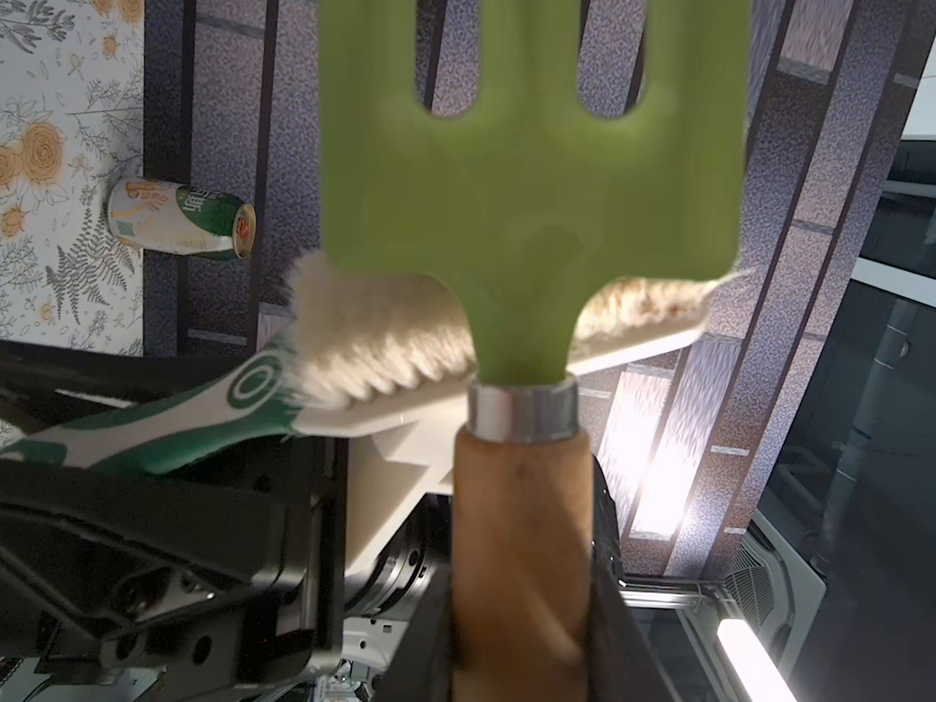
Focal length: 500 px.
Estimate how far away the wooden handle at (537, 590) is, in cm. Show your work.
Actual span ~ 2.1 cm
Edges: (451, 588), (589, 592)
Apparent span = sqrt((589 - 451)**2 + (592 - 588)**2) = 138 px
Depth = focal length * actual span / apparent span = 500 * 2.1 / 138 = 7.6 cm
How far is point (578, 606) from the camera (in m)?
0.076
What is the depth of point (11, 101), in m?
0.349
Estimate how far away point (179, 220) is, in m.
0.472
